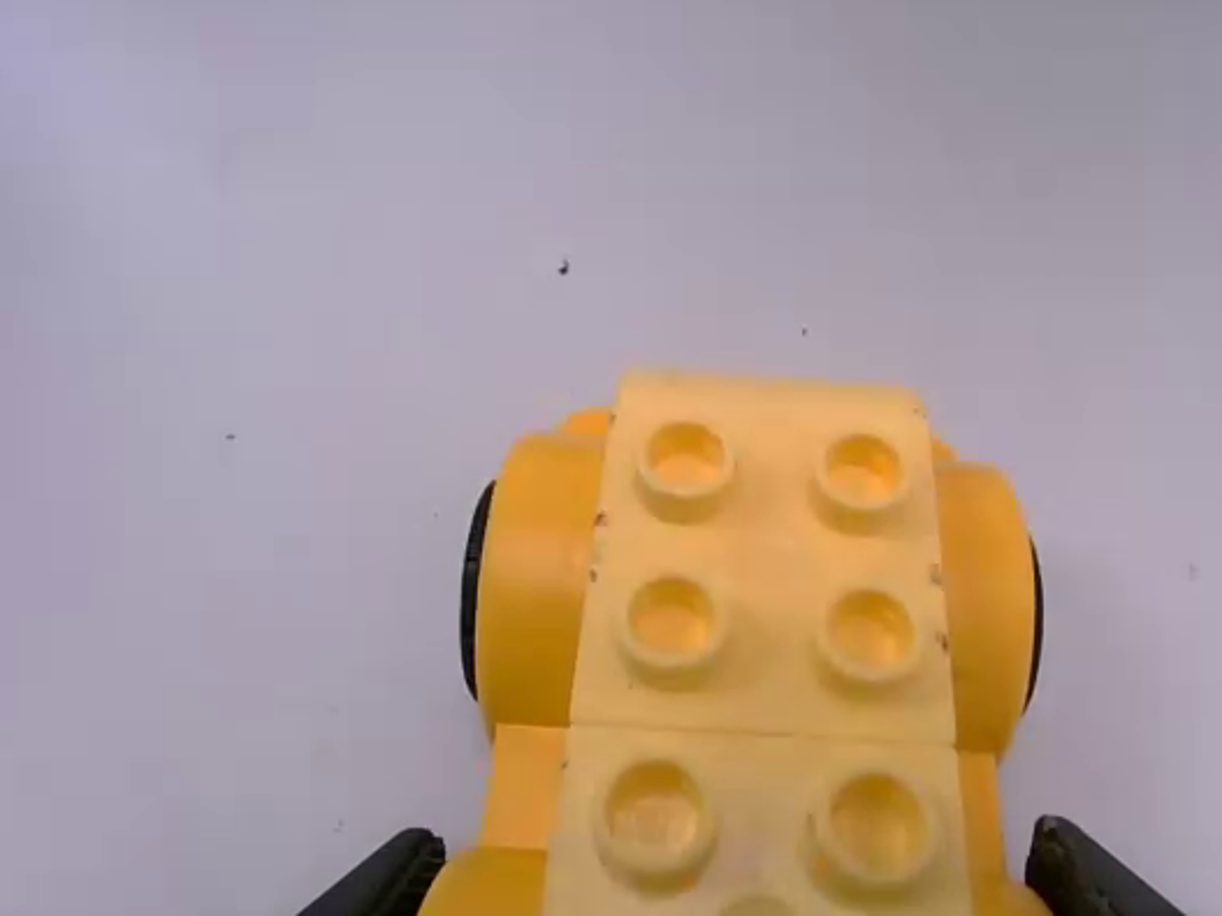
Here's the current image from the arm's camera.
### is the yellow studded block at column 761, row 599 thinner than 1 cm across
No.

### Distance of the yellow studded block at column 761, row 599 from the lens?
About 72 mm.

